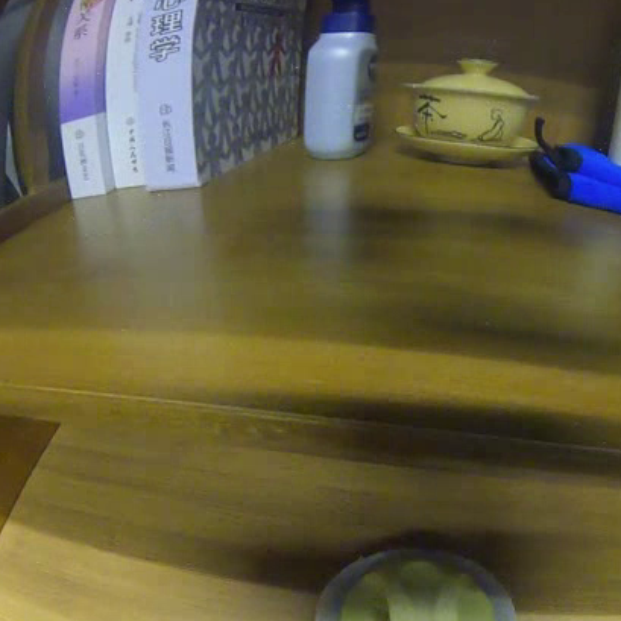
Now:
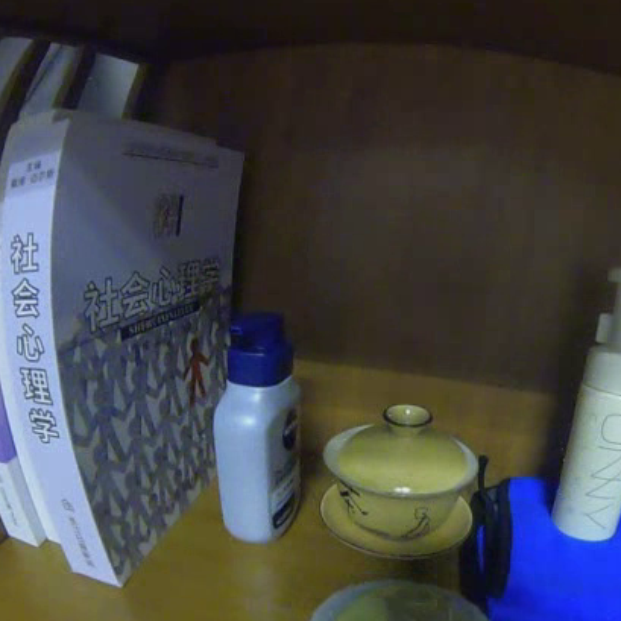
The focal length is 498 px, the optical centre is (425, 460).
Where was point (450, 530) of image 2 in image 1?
[520, 144]
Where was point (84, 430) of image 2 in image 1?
[201, 48]
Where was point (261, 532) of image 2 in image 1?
[342, 143]
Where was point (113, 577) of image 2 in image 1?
[193, 179]
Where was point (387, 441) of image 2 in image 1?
[460, 75]
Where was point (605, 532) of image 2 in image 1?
out of view
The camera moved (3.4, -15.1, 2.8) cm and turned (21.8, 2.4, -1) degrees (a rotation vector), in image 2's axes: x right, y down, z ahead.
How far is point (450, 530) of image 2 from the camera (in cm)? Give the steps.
Match in image 1: (520, 144)
Lens distortion: too large to triangulate
Estimated depth ≈ 27.5 cm
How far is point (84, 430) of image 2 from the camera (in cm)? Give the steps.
Match in image 1: (201, 48)
Lens distortion: too large to triangulate
Estimated depth ≈ 17.8 cm
